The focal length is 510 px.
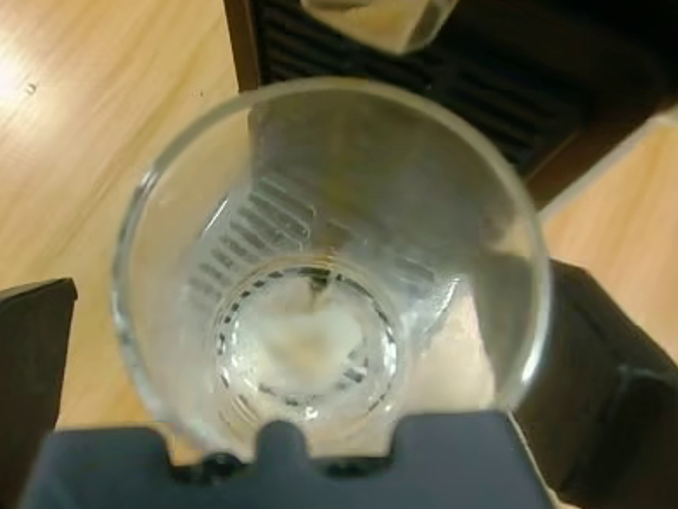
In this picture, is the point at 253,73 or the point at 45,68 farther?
the point at 45,68

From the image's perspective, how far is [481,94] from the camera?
105mm

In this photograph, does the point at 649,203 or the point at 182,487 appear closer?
the point at 182,487

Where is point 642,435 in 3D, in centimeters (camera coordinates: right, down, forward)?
(4.3, 2.6, 7.7)

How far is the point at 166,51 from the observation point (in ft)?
0.745

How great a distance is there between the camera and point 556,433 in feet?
0.291

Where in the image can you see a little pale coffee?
(308, 341)

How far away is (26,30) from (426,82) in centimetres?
20.2

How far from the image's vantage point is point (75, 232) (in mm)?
193

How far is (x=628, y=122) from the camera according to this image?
9.8 cm

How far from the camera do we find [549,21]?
0.288ft

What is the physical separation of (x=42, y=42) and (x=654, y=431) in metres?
0.255

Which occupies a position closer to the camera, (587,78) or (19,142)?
(587,78)

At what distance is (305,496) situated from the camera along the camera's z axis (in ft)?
0.153

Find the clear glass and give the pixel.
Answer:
[329, 269]

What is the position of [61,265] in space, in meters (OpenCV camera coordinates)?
(-0.107, 0.004, 0.187)

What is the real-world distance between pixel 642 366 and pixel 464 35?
6.0cm

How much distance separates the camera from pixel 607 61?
9.0cm
